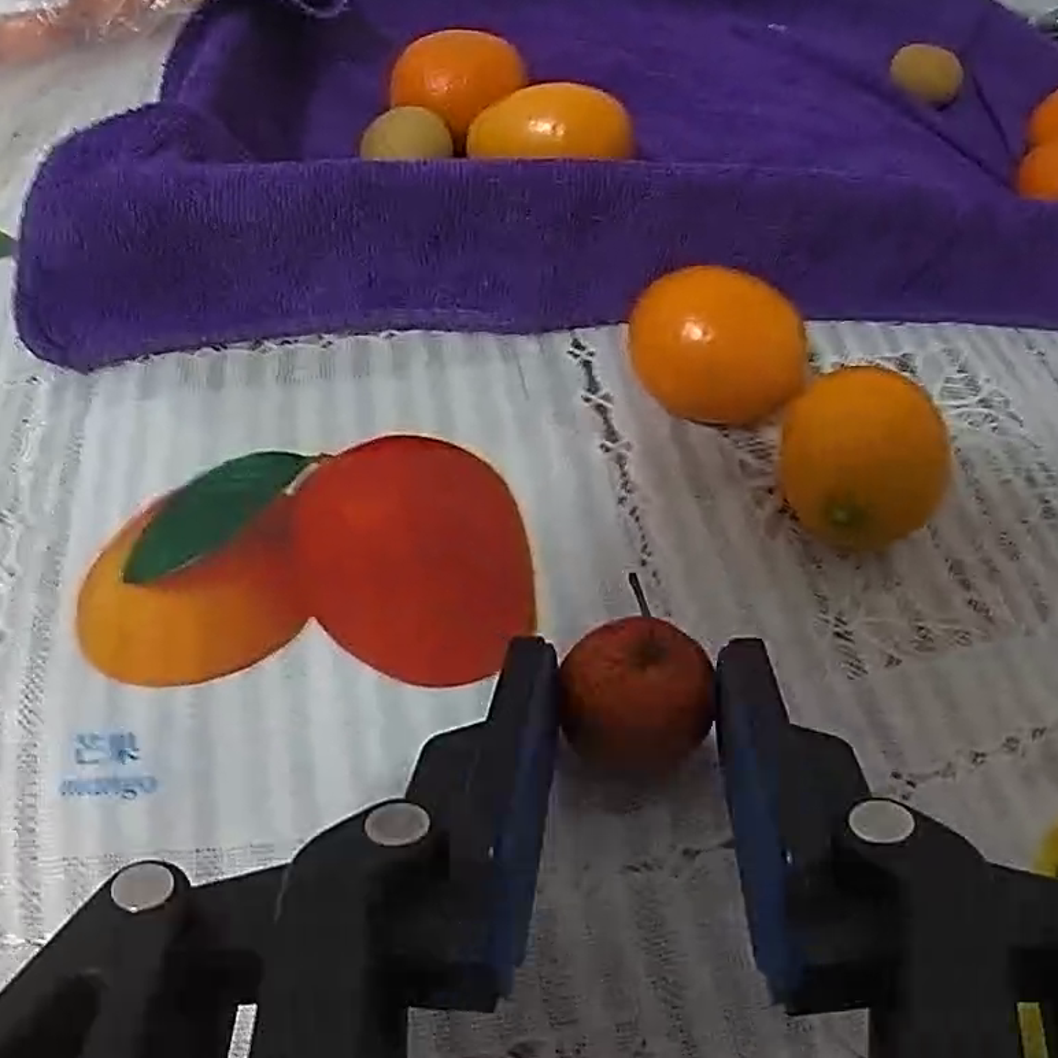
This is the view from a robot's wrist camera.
Prompt: After turning the picture upside down, would the small dark red apple-like fruit at (635, 676) end up nearer the bottom edge than the oval orange fruit at (711, 336)?
Response: no

Prompt: If this photo were placed immediately to the right of another photo, would the purple towel at (224, 213) be closer to the join than to this photo's outer edge?
Response: yes

Prompt: With x increasing rightward, is the step dx from the oval orange fruit at (711, 336) to the image centre positive?
Response: no

